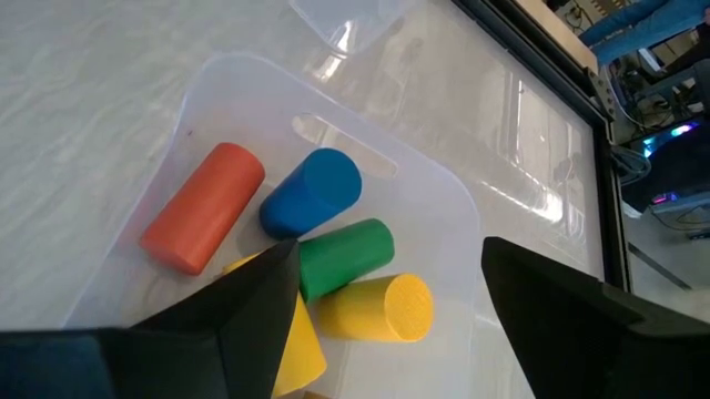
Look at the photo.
| the spot at pixel (295, 268) z-depth | 10 cm |
| the spot at pixel (239, 334) z distance from camera | 7 cm |
| the spot at pixel (282, 24) z-depth | 26 cm |
| more remote of the spot at pixel (253, 170) and the spot at pixel (685, 94) | The spot at pixel (685, 94) |
